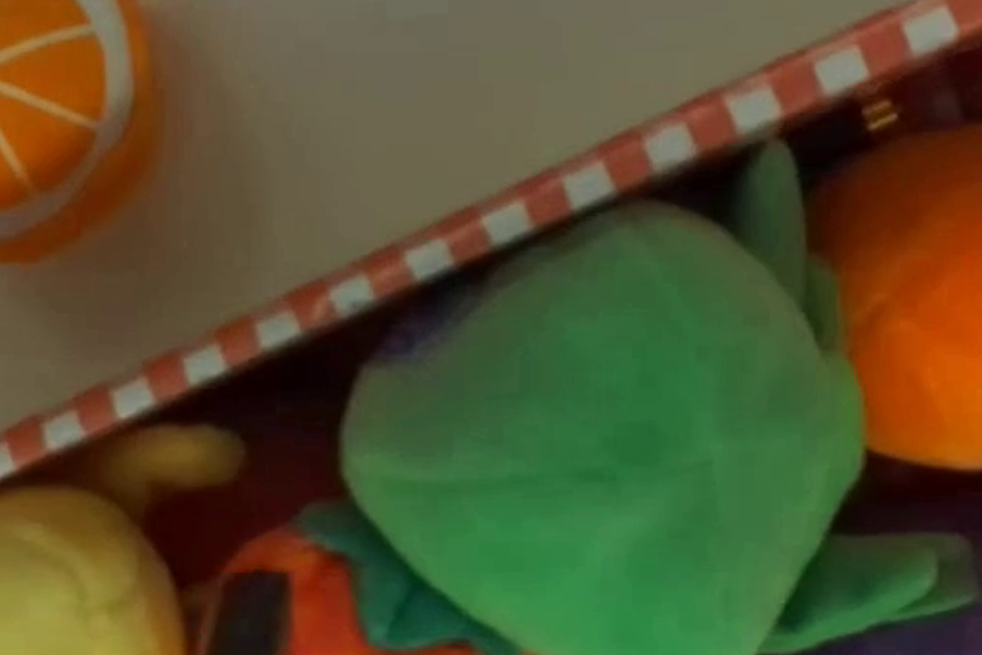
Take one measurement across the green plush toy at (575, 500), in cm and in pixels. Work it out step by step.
Actual span ~ 6.5 cm
Edges: (417, 572), (852, 377)
Apparent span = sqrt((852 - 417)**2 + (572 - 377)**2) = 477 px
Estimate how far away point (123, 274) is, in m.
0.276
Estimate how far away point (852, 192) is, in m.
0.227
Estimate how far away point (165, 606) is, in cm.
18.9
